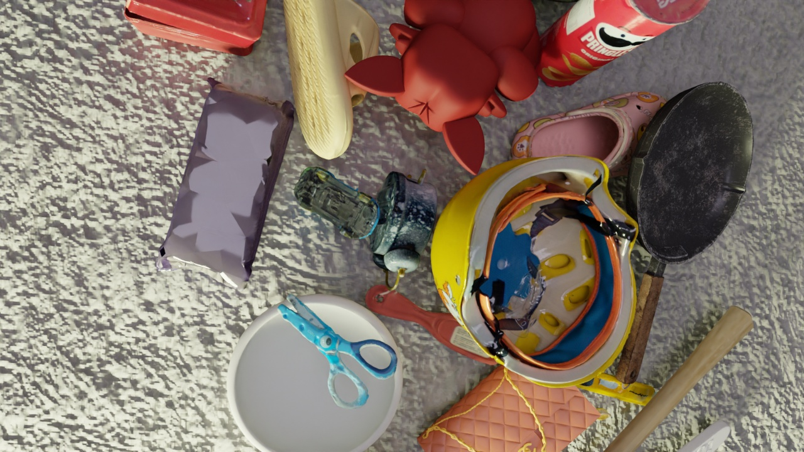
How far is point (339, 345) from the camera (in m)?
0.565
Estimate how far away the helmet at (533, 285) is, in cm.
60.3
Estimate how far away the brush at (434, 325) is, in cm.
64.4
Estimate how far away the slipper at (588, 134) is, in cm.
63.8
